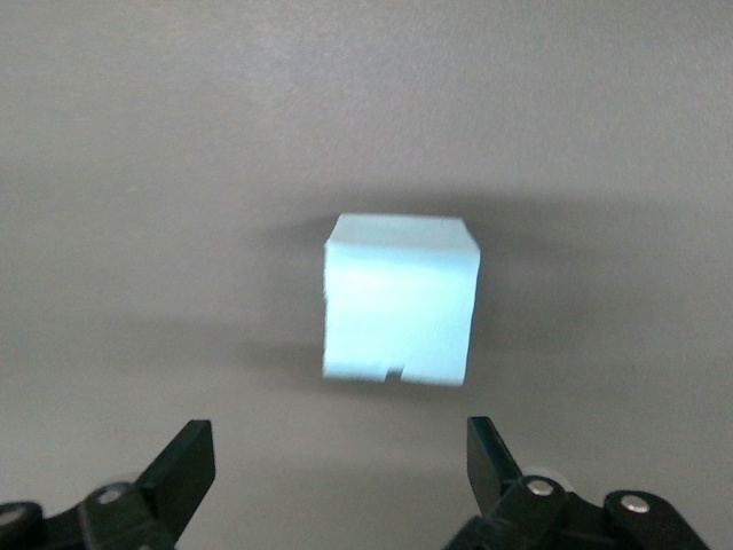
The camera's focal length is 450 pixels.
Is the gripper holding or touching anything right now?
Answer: No, its fingers are open and not touching anything.
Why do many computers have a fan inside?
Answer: The fan moves air over hot parts to keep them from overheating.
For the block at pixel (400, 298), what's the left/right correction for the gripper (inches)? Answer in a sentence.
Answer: It comes to 0.9 inches right.
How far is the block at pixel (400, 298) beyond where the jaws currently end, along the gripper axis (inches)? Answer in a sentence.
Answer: It's 0.3 inches.
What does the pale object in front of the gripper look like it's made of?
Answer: Possibly foam or plastic
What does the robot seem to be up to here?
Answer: Probably reaching to pick something up
